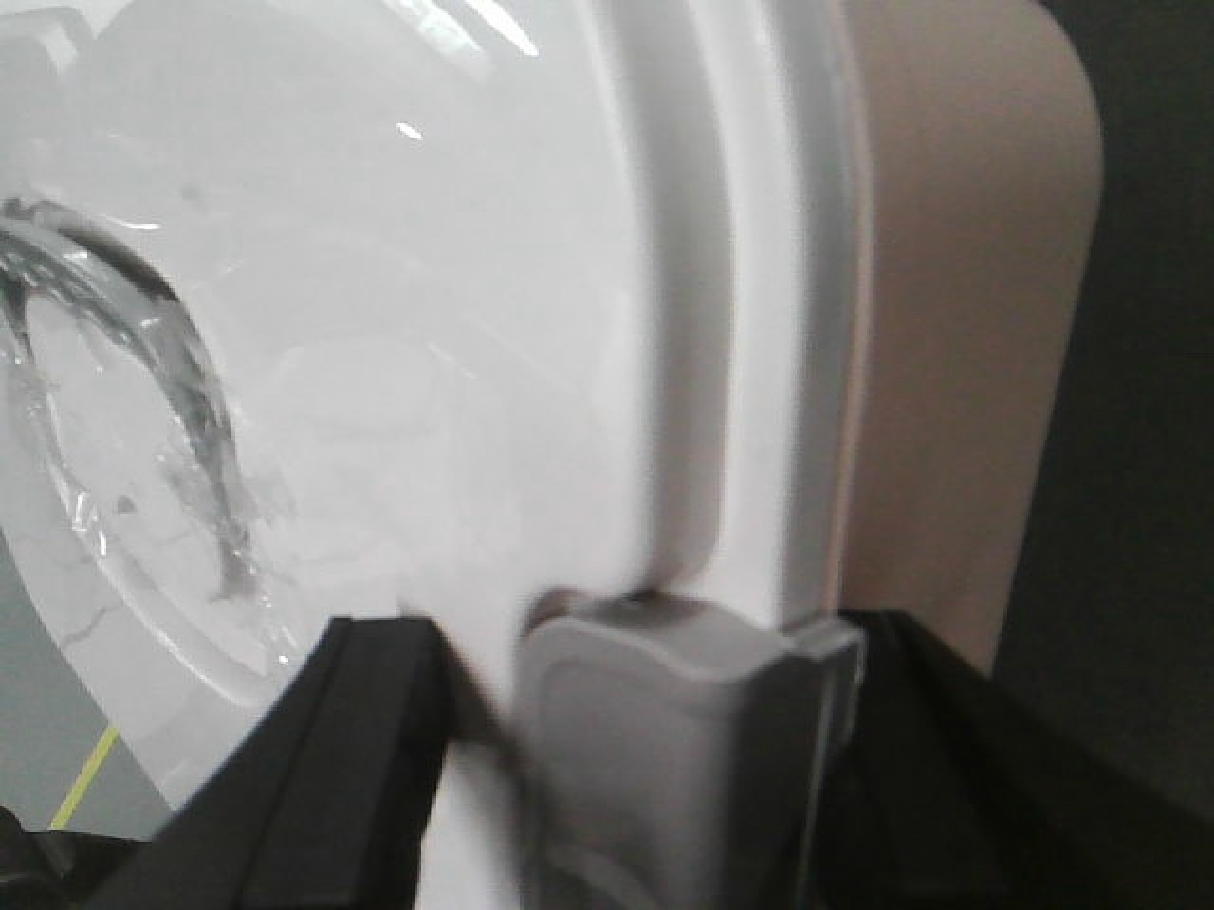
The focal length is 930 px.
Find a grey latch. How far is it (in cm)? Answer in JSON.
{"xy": [680, 725], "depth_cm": 8.0}
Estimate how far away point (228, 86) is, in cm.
10.5
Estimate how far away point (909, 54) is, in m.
0.081
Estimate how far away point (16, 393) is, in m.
0.208
